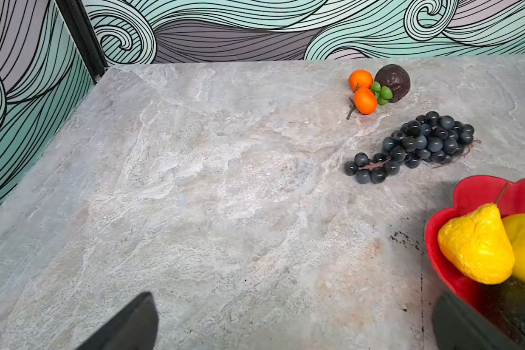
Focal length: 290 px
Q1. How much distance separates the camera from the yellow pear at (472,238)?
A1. approx. 242 mm

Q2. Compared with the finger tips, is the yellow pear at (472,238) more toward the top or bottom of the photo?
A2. top

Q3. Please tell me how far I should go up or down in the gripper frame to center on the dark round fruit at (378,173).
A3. down 112 mm

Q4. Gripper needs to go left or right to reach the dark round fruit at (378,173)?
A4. right

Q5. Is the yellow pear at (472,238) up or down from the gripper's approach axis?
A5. down

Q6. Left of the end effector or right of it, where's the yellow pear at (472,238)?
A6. right

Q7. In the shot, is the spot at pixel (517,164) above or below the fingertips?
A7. above

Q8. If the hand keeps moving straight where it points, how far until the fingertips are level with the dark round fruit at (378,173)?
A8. approx. 245 mm

